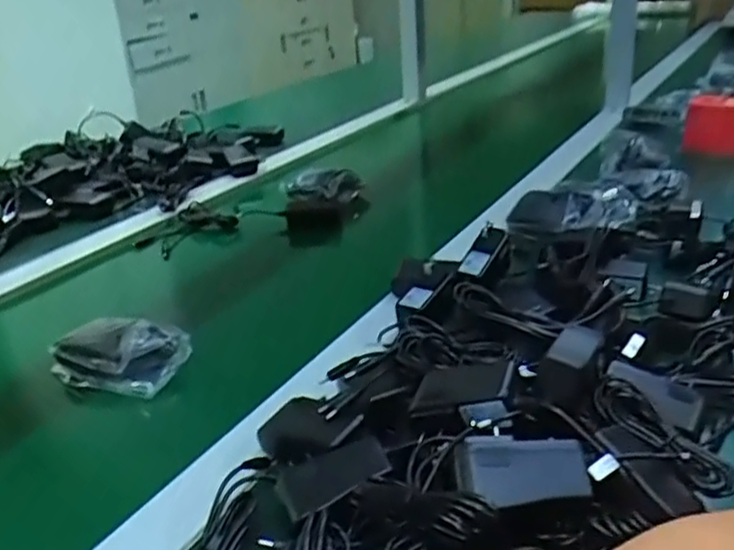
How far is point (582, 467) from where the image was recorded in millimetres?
388

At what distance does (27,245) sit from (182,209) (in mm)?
207

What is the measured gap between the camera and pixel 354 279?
968 mm

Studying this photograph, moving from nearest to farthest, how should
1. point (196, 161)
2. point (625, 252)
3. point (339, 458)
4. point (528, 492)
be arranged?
point (528, 492)
point (339, 458)
point (625, 252)
point (196, 161)

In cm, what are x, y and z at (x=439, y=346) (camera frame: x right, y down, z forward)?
(5.2, 5.1, 50.7)

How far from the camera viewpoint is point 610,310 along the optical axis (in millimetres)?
557

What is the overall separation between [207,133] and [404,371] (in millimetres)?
926

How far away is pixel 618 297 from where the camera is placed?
0.56 meters

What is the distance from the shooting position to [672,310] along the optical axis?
0.59 metres

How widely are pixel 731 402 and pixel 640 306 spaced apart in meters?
0.11

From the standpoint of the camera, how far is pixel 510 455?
15.32 inches

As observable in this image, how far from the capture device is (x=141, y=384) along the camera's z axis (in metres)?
0.61

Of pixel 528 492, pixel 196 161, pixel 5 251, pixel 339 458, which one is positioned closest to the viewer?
pixel 528 492

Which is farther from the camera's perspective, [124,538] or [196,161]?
[196,161]

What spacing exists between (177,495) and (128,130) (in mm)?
810

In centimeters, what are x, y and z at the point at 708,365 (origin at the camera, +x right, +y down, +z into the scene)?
(26.5, 7.0, 55.0)

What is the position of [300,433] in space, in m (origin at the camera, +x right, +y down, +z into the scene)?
(-0.045, 0.108, 0.482)

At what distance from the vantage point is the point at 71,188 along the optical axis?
3.454 feet

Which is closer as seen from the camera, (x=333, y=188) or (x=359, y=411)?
(x=359, y=411)

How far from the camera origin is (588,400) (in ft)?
1.55

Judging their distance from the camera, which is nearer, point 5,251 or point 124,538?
point 124,538

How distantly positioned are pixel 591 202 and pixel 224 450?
50.9 centimetres

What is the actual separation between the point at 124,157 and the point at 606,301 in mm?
829
